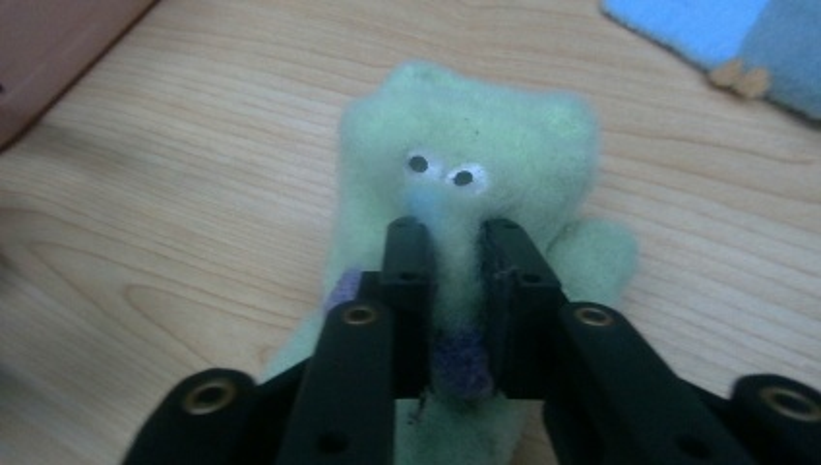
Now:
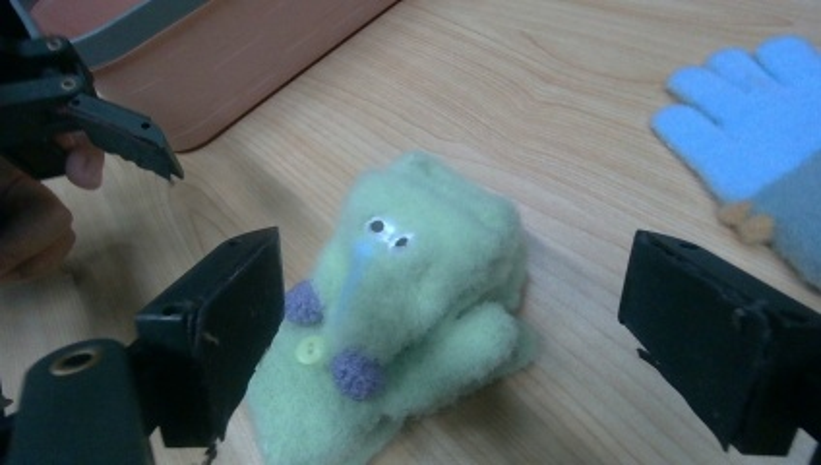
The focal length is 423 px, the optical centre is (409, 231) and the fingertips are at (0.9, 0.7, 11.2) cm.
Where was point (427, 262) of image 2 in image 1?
[511, 192]
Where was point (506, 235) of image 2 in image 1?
[590, 139]
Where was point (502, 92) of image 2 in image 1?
[427, 3]
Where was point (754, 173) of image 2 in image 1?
[726, 32]
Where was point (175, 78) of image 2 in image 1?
out of view
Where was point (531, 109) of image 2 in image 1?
[470, 16]
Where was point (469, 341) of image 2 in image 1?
[587, 269]
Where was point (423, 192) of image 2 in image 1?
[465, 106]
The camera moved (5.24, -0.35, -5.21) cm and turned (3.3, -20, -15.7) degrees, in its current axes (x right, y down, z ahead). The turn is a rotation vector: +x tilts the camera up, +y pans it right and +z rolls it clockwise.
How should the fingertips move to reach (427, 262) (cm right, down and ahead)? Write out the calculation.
Same point in image 1: (511, 192)
Lens distortion: small
With the camera's turn undone = (511, 192) rotated by (-3.3, 20, 15.7) degrees = (692, 268)
Shift in x = 692 − 427 = 265 px
Pixels from centre = 692 − 409 = 283 px
Depth = (focal length × move right − pixels from centre × move ahead) / shift = (423 × 5.24 − 283 × (-5.21)) / 265 = (2216.52 − (-1474.43)) / 265 = 3690.95 / 265 = 13.9 cm
Right of the camera = (x − centre x) × depth / focal length = (427 − 409) × 13.9 / 423 = 0.6 cm
Down from the camera = (y − centre y) × depth / focal length = (262 − 231) × 13.9 / 423 = 1.0 cm
Offset = (right, down, depth) − fingertips = (0.6, 1.0, 13.9) − (0.9, 0.7, 11.2) = (-0.3, 0.3, 2.7) cm
Would closing now pinch that exact spot? no
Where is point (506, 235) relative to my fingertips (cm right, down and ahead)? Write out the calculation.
Same point in image 1: (590, 139)
Lens distortion: small
With the camera's turn undone = (590, 139) rotated by (-3.3, 20, 15.7) degrees = (823, 232)
Shift in x = 823 − 506 = 317 px
Pixels from centre = 823 − 409 = 414 px
Depth = (focal length × move right − pixels from centre × move ahead) / shift = (423 × 5.24 − 414 × (-5.21)) / 317 = (2216.52 − (-2156.94)) / 317 = 4373.46 / 317 = 13.8 cm
Right of the camera = (x − centre x) × depth / focal length = (506 − 409) × 13.8 / 423 = 3.2 cm
Down from the camera = (y − centre y) × depth / focal length = (235 − 231) × 13.8 / 423 = 0.1 cm
Offset = (right, down, depth) − fingertips = (3.2, 0.1, 13.8) − (0.9, 0.7, 11.2) = (2.3, -0.6, 2.6) cm
Would closing now pinch that exact spot? no
